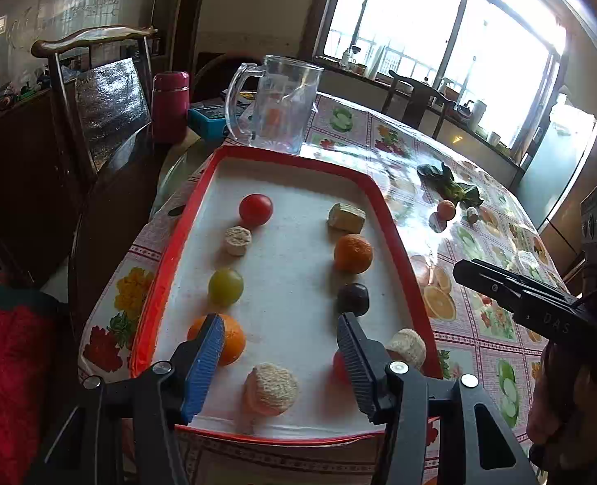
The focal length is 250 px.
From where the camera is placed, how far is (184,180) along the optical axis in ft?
0.911

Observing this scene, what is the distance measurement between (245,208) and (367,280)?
0.432ft

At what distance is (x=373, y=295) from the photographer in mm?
221

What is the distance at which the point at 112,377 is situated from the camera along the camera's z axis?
120mm

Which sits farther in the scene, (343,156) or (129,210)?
(343,156)

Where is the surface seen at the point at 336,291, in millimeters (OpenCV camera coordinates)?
(33, 42, 213)

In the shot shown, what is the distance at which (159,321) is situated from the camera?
142 mm

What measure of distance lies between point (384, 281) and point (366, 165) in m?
0.255

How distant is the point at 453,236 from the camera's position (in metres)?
0.347

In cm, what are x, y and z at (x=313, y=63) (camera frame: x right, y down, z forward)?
(11.9, -117.0, 134.9)

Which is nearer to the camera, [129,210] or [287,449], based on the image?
[287,449]

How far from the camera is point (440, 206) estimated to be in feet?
1.200

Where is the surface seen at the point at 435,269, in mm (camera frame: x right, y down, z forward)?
(169, 31, 276)

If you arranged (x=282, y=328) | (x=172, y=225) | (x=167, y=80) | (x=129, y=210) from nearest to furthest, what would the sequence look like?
(x=282, y=328) → (x=172, y=225) → (x=129, y=210) → (x=167, y=80)

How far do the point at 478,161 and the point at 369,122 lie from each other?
1.547 m

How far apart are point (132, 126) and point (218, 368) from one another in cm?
67.6

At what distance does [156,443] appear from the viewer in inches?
1.53

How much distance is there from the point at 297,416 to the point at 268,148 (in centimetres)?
31.2

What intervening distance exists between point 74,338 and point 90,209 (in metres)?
0.179

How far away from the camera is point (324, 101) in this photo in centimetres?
48.8

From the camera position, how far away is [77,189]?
0.438 m

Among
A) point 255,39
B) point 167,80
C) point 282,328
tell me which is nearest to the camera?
point 282,328

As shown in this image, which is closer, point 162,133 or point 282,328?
point 282,328
